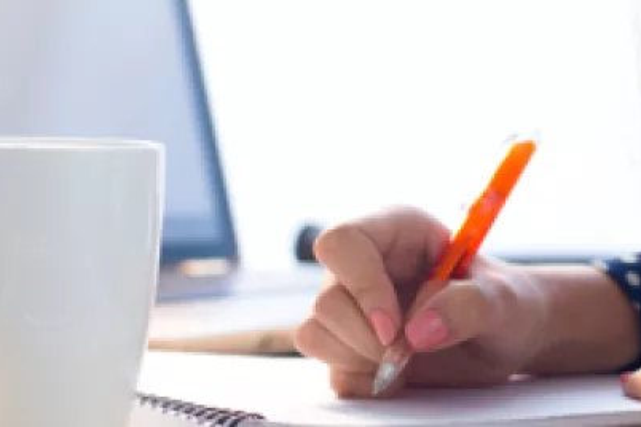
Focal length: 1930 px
how wide would u say the orange pen is
(in centimeters) No need to be exact. Just the number. 1
What's the distance from my viewpoint to the orange pen, in centimeters? No need to be exact. Just the number. 83
